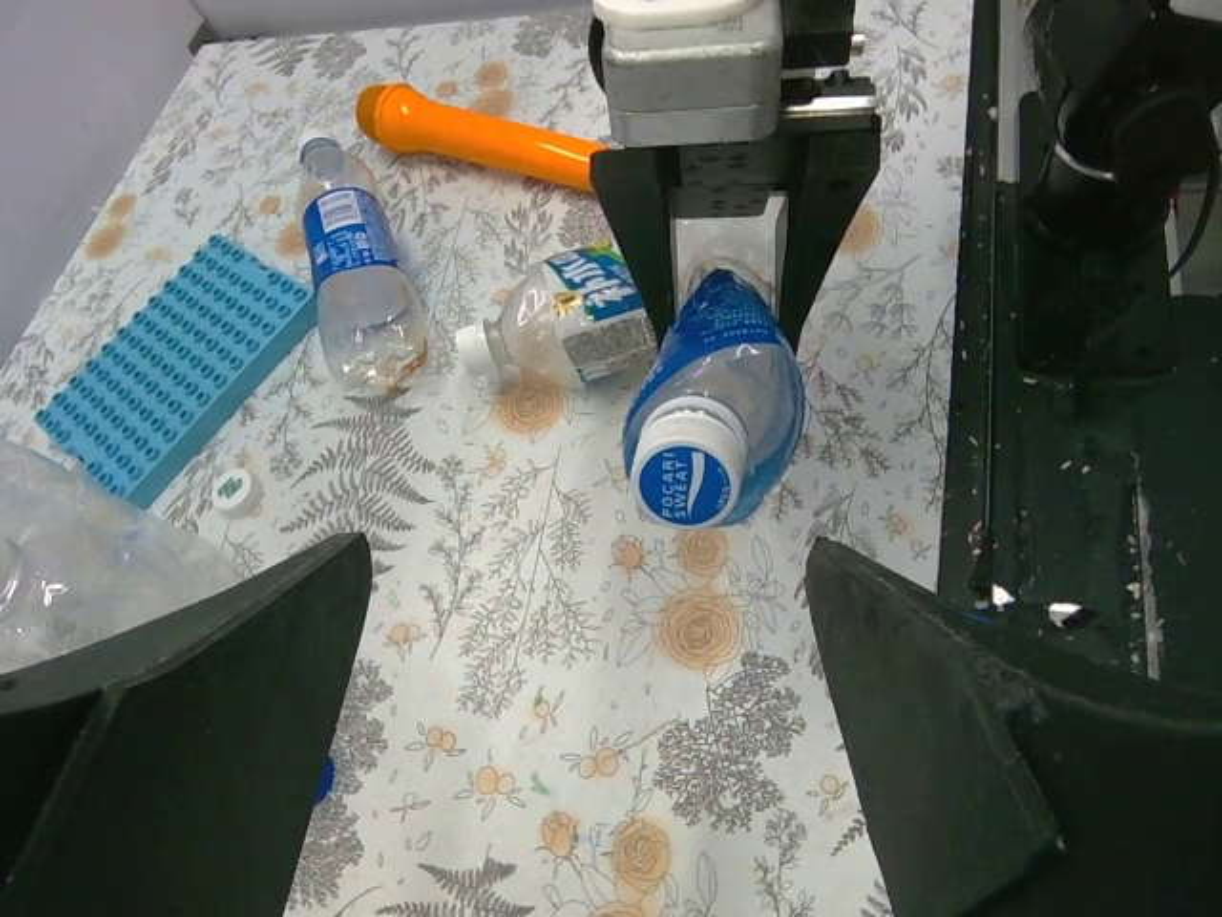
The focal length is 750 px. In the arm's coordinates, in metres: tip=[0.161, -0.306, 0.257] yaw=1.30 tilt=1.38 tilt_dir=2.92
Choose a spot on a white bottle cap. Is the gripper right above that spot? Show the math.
White bottle cap: at (690, 463)
Where the gripper would land: (713, 737)
Error right in the image: about 0.017 m (measured in the arm's xy plane; from this camera angle, the point appears left of the landing spot)
Error up in the image: about 0.039 m
Image right, in the arm's axes = (cos(yaw), sin(yaw)) = (cos(1.30), sin(1.30)) = (0.267, 0.964)
Image up, in the arm's axes = (-sin(yaw), cos(yaw)) = (-0.964, 0.267)
Move = error right * image right + error up * image up = 0.017 * (0.267, 0.964) + 0.039 * (-0.964, 0.267) = (-0.033, 0.027) m
Goal = tip + move = (0.161, -0.306) + (-0.033, 0.027) = (0.128, -0.279) m
Distance to move = sqrt((-0.033)^2 + 0.027^2) = 0.043 m
Lined up (within 0.02 m)? 0.043 >= 0.02, so no
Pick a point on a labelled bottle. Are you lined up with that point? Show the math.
Labelled bottle: at (371, 316)
Where the gripper would land: (713, 737)
Error right in the image: about -0.182 m
Error up in the image: about 0.238 m
Image right, in the arm's axes = (cos(yaw), sin(yaw)) = (cos(1.30), sin(1.30)) = (0.267, 0.964)
Image up, in the arm's axes = (-sin(yaw), cos(yaw)) = (-0.964, 0.267)
Move = error right * image right + error up * image up = -0.182 * (0.267, 0.964) + 0.238 * (-0.964, 0.267) = (-0.278, -0.112) m
Goal = tip + move = (0.161, -0.306) + (-0.278, -0.112) = (-0.117, -0.418) m
Distance to move = sqrt((-0.278)^2 + (-0.112)^2) = 0.300 m
Lined up (within 0.02 m)? 0.300 >= 0.02, so no
